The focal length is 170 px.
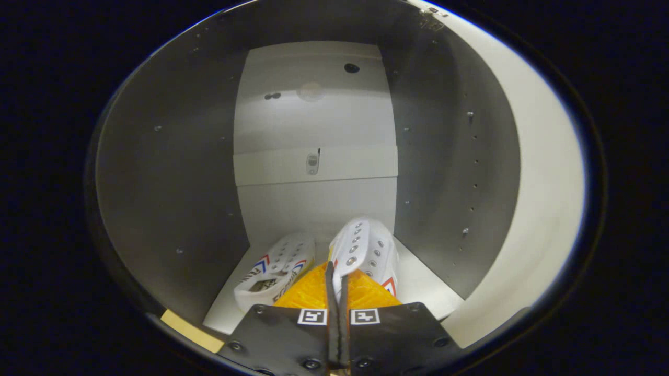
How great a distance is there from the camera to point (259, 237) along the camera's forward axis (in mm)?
351

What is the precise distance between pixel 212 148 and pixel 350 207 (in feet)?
0.98

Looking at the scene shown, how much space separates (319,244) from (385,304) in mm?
296

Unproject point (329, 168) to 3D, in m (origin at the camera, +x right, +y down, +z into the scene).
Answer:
(-0.021, -0.058, 0.333)

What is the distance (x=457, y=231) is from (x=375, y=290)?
0.509 feet

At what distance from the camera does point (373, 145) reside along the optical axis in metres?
0.33

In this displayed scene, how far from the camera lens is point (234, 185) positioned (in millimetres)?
305

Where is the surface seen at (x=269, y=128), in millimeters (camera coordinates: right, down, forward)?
(-139, -153, 299)

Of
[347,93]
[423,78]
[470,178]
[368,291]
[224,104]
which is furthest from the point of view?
[347,93]

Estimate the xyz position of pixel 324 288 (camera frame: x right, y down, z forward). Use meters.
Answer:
(-0.010, 0.073, 0.100)

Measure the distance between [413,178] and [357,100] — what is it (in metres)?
0.22

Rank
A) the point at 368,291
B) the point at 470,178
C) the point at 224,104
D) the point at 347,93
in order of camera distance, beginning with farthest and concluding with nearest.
the point at 347,93
the point at 224,104
the point at 470,178
the point at 368,291

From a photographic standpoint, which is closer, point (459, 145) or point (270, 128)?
point (459, 145)

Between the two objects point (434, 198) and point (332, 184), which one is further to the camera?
point (332, 184)

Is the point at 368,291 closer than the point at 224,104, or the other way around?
the point at 368,291

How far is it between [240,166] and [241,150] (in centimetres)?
3.9

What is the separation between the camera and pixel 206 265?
170 millimetres

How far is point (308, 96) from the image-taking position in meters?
0.29

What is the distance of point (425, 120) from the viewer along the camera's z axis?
0.728ft

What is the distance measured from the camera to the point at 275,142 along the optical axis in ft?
1.01

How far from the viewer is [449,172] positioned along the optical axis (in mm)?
192

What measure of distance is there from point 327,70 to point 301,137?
0.20 metres

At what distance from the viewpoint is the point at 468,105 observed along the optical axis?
12.6cm
